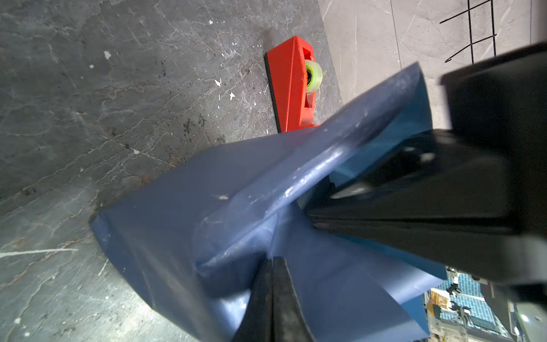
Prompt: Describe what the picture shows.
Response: Dark gripper jaws are at a blue, folded, fabric-like item above a dark, marbled surface, with a red tape dispenser nearby and a pale tiled floor beyond.

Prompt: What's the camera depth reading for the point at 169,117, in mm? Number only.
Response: 195

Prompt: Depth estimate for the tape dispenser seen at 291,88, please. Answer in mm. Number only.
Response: 314

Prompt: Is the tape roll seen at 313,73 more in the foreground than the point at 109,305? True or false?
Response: False

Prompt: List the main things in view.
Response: Blue folded item, red tape dispenser, dark gripper, marbled surface, tiled floor

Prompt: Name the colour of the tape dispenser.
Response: The tape dispenser is red.

